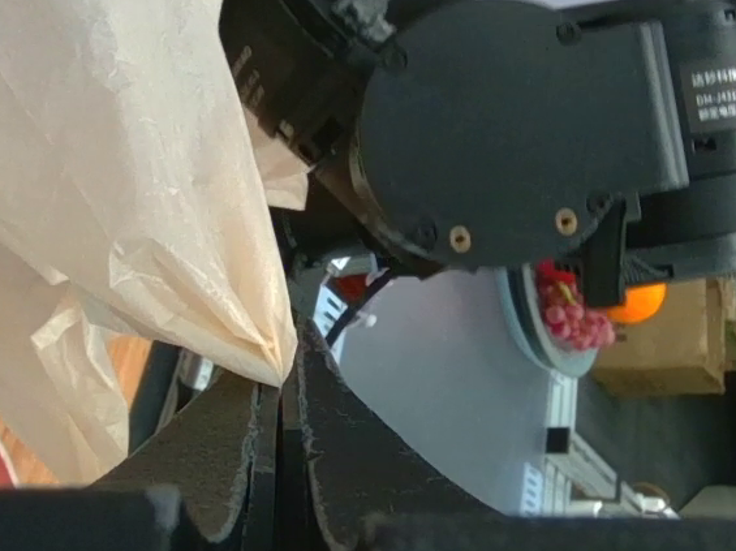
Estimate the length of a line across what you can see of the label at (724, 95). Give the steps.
Actual size ≈ 1.6 cm
Endpoints: (720, 65), (729, 129)
Size in the image = sqrt((729 - 720)^2 + (129 - 65)^2) = 65 px
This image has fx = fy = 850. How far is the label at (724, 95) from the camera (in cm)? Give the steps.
Depth = focal length * actual size / size in the image = 850 * 1.6 / 65 = 20.9 cm
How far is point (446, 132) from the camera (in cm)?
17.4
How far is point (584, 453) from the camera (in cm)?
92.6
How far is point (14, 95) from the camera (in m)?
0.128
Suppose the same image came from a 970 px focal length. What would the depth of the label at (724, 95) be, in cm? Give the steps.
Depth = focal length * actual size / size in the image = 970 * 1.6 / 65 = 23.9 cm
